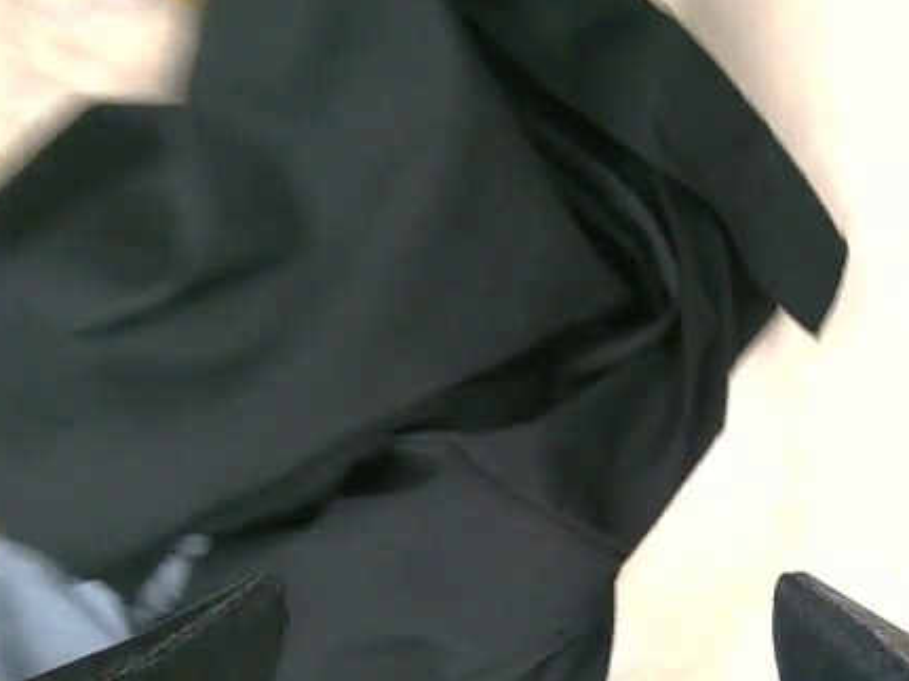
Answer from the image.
Thinking about the grey garment at (36, 618), would the dark fabric at (391, 313) need to go farther away from the camera or closer to the camera to end up in the same spot? -> farther
right or left: where does the grey garment at (36, 618) have to go to get to the dark fabric at (391, 313)? -> right
If the grey garment at (36, 618) were slid to the dark fabric at (391, 313), which way would it move in the image, down or up? -> up
